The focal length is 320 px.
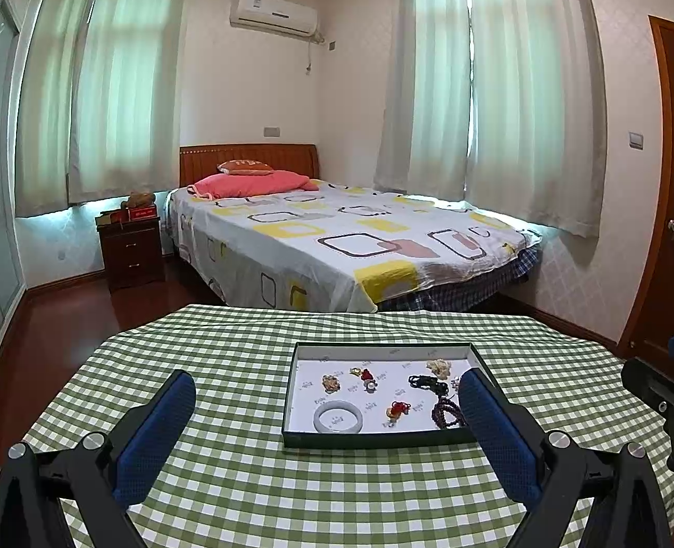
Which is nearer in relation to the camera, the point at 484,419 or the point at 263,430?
the point at 484,419

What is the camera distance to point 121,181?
190.7cm

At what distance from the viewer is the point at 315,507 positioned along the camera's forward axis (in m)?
0.29

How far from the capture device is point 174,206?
6.615ft

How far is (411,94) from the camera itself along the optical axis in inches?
77.81

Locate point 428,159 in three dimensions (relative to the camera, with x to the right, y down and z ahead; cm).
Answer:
(62.7, -78.0, 202.8)

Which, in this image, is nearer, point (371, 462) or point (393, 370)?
point (371, 462)

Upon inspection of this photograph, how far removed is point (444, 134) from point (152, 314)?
2.14 m

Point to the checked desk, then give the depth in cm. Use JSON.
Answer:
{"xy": [328, 520], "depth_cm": 27.2}

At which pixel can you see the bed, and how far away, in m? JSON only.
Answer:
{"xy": [354, 239], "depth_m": 1.078}

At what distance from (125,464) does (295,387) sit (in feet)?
1.46

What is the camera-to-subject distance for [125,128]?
1.81 metres

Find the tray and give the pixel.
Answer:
(292,400)

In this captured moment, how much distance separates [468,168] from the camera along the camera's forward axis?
1.90m

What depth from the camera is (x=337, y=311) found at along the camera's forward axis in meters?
0.81

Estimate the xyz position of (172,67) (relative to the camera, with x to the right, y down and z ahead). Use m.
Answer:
(-1.218, -1.573, 1.804)

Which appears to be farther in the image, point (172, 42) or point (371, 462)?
point (172, 42)

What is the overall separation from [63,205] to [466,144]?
2780mm

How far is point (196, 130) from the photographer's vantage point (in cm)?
226.9

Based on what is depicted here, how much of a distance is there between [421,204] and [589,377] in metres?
1.64
